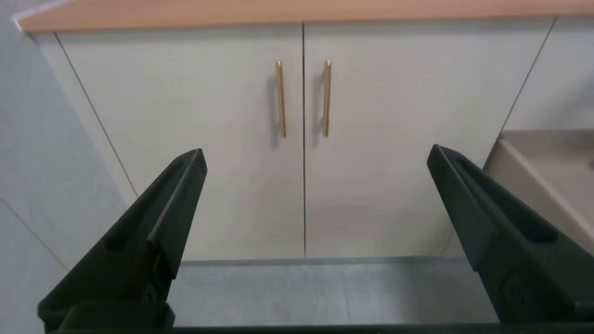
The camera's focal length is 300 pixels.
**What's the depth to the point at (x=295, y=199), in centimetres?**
The depth is 68.2 cm.

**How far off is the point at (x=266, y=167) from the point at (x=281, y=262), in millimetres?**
That's roughly 424 mm.

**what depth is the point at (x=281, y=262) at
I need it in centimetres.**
Somewhere near 93.0 cm.

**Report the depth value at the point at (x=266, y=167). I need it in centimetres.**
It's about 62.0 cm away.

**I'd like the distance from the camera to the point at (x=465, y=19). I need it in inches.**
It's roughly 17.2 in from the lens.

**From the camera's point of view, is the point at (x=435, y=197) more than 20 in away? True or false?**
true

